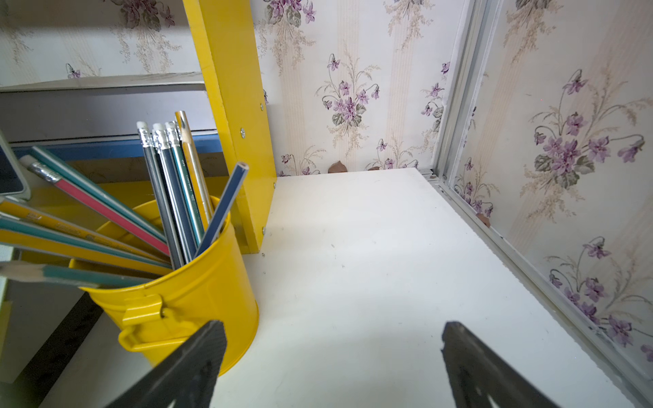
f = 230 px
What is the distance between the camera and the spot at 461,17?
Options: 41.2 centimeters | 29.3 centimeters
41.2 centimeters
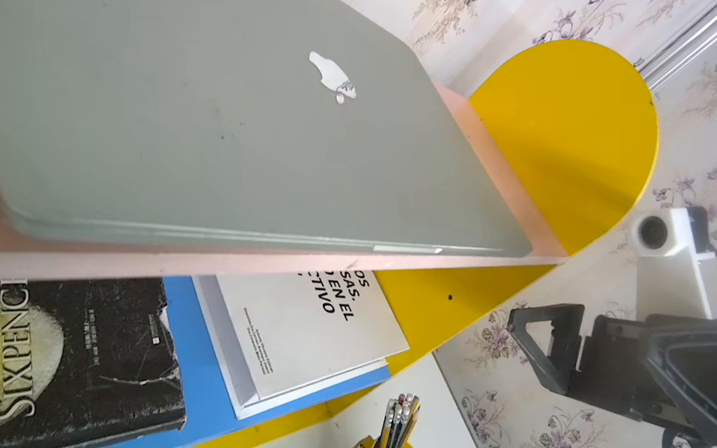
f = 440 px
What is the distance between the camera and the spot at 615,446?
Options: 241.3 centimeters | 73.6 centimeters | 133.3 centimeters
73.6 centimeters
